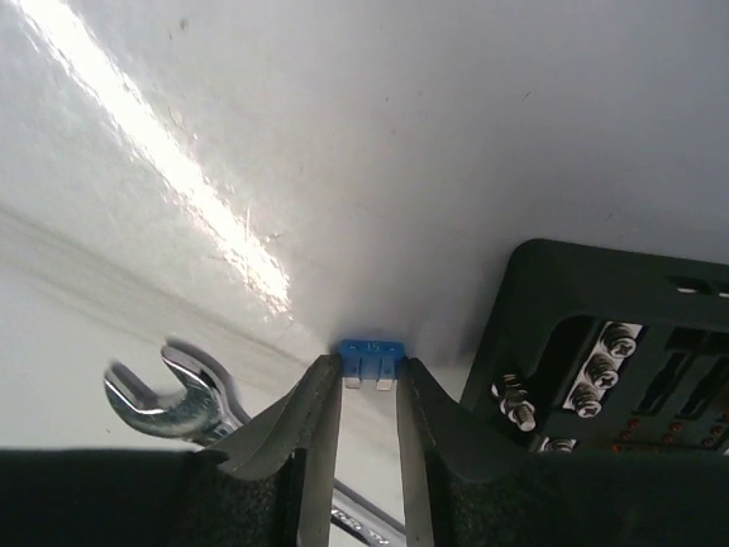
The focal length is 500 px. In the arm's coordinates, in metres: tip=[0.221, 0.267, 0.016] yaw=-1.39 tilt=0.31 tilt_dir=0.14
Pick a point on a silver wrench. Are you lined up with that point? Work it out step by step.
Silver wrench: pixel (172, 399)
Going straight down, the gripper lands at: (359, 367)
Offset right in the image ≈ -0.059 m
Offset up in the image ≈ -0.013 m
Image right, in the arm's axes = (cos(yaw), sin(yaw)) = (cos(-1.39), sin(-1.39)) = (0.180, -0.984)
Image up, in the arm's axes = (-sin(yaw), cos(yaw)) = (0.984, 0.180)
Move = offset right * image right + offset up * image up = -0.059 * (0.180, -0.984) + (-0.013) * (0.984, 0.180) = (-0.023, 0.056) m
New position = tip + move = (0.221, 0.267) + (-0.023, 0.056) = (0.198, 0.323) m
Length of the move = sqrt((-0.023)^2 + 0.056^2) = 0.061 m
Lined up (within 0.02 m)? 0.061 >= 0.02, so no
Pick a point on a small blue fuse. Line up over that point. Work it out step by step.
Small blue fuse: pixel (372, 352)
Going straight down, the gripper lands at: (359, 367)
Offset right in the image ≈ 0.004 m
Offset up in the image ≈ 0.006 m
Image right, in the arm's axes = (cos(yaw), sin(yaw)) = (cos(-1.39), sin(-1.39)) = (0.180, -0.984)
Image up, in the arm's axes = (-sin(yaw), cos(yaw)) = (0.984, 0.180)
Move = offset right * image right + offset up * image up = 0.004 * (0.180, -0.984) + 0.006 * (0.984, 0.180) = (0.007, -0.003) m
New position = tip + move = (0.221, 0.267) + (0.007, -0.003) = (0.228, 0.264) m
Length of the move = sqrt(0.007^2 + (-0.003)^2) = 0.008 m
Already lined up (within 0.02 m)? 0.008 < 0.02, so yes
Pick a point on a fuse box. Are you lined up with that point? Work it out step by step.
Fuse box: pixel (565, 271)
Going straight down, the gripper lands at: (359, 367)
Offset right in the image ≈ 0.050 m
Offset up in the image ≈ 0.040 m
Image right, in the arm's axes = (cos(yaw), sin(yaw)) = (cos(-1.39), sin(-1.39)) = (0.180, -0.984)
Image up, in the arm's axes = (-sin(yaw), cos(yaw)) = (0.984, 0.180)
Move = offset right * image right + offset up * image up = 0.050 * (0.180, -0.984) + 0.040 * (0.984, 0.180) = (0.048, -0.042) m
New position = tip + move = (0.221, 0.267) + (0.048, -0.042) = (0.269, 0.225) m
Length of the move = sqrt(0.048^2 + (-0.042)^2) = 0.064 m
Lined up (within 0.02 m)? 0.064 >= 0.02, so no
